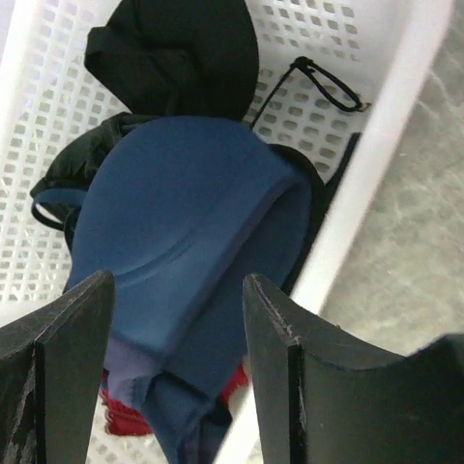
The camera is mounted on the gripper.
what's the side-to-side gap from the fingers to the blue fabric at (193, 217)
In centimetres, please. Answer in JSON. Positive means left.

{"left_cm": -0.5}

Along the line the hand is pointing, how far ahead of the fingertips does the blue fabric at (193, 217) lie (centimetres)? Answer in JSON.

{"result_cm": 5.7}

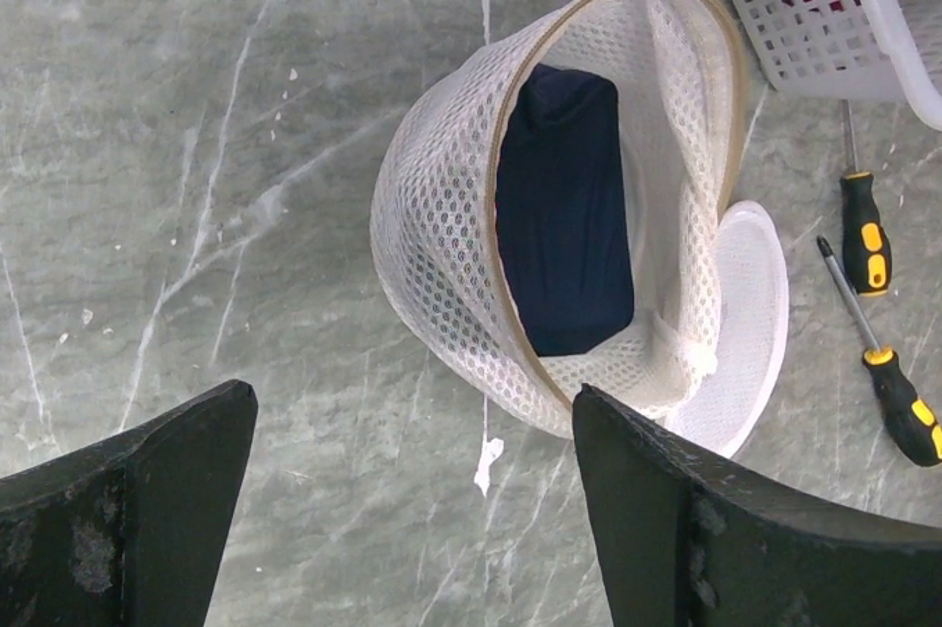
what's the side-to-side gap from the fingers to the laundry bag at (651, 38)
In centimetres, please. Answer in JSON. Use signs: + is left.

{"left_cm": -8.3}

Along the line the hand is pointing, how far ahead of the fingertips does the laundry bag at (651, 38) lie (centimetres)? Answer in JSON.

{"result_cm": 13.6}

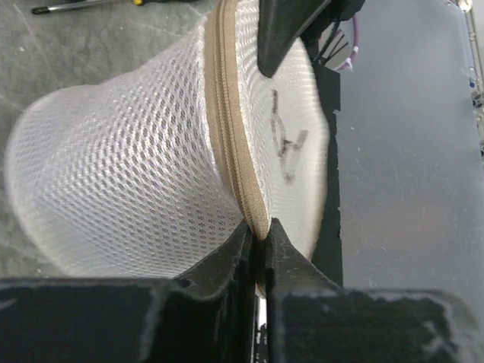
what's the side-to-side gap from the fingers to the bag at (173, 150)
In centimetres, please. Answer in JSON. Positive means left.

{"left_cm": 3.6}

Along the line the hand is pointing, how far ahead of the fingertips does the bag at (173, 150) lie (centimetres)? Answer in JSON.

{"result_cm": 1.5}

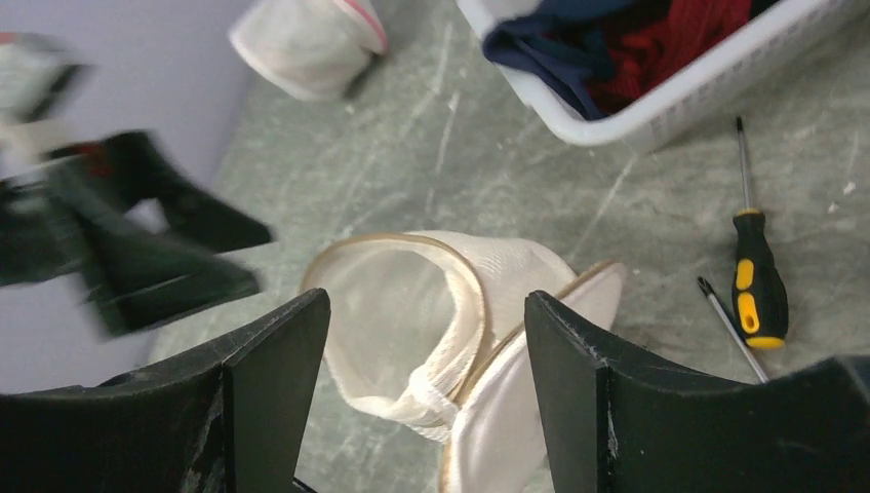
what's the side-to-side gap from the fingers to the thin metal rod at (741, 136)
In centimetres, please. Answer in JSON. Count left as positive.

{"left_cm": -21.1}

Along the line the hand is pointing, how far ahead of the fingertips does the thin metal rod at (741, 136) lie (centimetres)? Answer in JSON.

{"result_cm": 17.2}

